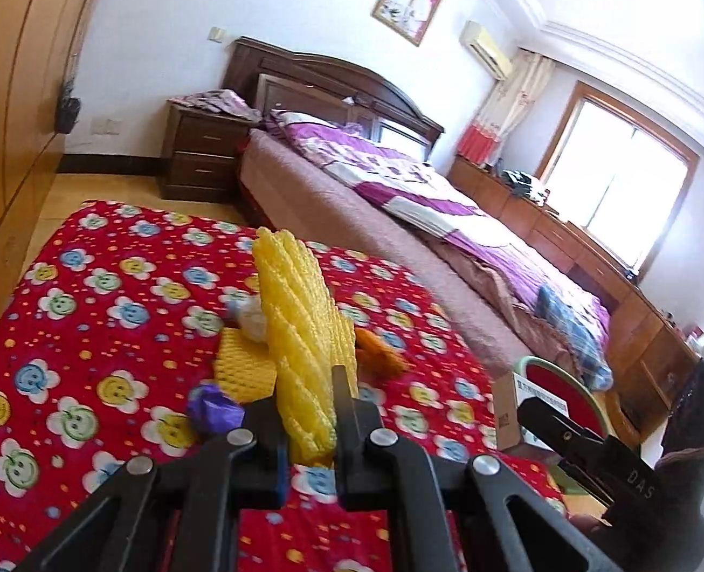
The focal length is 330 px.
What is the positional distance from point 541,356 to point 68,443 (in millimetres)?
952

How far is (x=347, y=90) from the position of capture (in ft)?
6.95

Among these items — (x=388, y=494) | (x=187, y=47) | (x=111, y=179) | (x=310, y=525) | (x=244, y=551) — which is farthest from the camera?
(x=111, y=179)

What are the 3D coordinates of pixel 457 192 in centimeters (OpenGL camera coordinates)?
(89.1, 76.7, -258.6)

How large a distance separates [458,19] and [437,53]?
455 millimetres

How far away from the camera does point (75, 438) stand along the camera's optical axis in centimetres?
14.4

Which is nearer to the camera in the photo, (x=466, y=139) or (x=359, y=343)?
(x=359, y=343)

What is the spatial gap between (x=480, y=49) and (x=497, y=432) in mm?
3400

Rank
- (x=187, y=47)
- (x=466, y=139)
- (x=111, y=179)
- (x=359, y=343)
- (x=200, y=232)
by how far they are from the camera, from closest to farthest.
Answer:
(x=359, y=343)
(x=200, y=232)
(x=187, y=47)
(x=111, y=179)
(x=466, y=139)

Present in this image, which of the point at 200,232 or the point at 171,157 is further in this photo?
the point at 171,157

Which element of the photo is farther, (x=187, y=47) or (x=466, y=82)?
(x=466, y=82)

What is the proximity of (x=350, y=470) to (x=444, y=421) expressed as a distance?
287 millimetres

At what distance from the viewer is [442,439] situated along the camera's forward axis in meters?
0.30

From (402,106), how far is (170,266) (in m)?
2.70

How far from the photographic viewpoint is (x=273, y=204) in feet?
4.75

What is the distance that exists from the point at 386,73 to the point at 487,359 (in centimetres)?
236.0

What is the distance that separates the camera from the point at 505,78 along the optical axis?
2.81 m

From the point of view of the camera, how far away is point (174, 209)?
152.2 centimetres

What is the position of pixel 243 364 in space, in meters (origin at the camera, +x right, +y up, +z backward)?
(-0.087, -0.064, -0.253)

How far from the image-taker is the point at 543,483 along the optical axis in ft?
0.94

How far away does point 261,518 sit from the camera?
0.17 metres

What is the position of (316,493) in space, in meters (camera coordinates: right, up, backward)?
(-0.022, -0.149, -0.204)

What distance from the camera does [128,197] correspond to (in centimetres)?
141.2
